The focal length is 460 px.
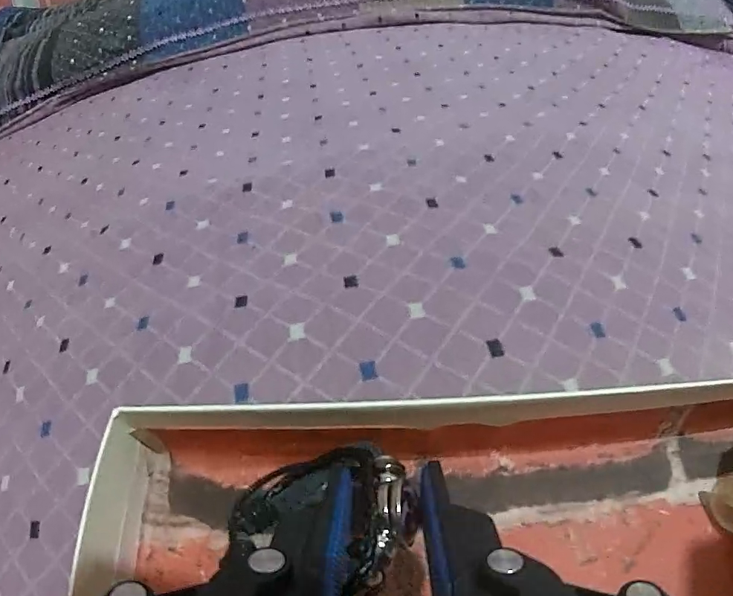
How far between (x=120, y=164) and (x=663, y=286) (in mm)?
420

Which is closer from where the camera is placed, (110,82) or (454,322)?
(454,322)

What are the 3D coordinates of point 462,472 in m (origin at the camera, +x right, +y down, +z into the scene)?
(0.034, 0.061, 0.150)

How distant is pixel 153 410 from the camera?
14.0 centimetres

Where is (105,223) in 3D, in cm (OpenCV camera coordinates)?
(-18.7, -5.8, 28.9)

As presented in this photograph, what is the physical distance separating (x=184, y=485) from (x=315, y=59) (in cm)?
49.9

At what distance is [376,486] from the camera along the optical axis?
127 millimetres

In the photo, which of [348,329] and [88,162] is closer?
[348,329]

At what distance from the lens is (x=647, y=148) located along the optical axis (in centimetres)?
31.3

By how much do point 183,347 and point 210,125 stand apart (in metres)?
0.26

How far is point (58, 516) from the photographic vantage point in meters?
0.14

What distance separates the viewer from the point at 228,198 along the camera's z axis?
0.28 metres

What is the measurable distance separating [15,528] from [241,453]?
0.12 meters

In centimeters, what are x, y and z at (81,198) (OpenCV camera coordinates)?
(-23.9, -9.1, 32.7)

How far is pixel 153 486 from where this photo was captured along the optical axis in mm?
150

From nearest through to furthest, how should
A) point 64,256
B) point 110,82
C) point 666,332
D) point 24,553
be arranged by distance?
1. point 24,553
2. point 666,332
3. point 64,256
4. point 110,82

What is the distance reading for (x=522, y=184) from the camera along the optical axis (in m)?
0.27

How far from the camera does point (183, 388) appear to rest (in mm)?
185

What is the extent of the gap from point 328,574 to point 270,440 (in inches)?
3.22

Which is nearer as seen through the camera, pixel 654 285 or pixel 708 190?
pixel 654 285

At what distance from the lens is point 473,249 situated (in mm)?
229

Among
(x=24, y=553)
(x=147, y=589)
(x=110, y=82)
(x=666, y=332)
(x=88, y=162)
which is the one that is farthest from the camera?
(x=110, y=82)

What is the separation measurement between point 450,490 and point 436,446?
0.02 metres
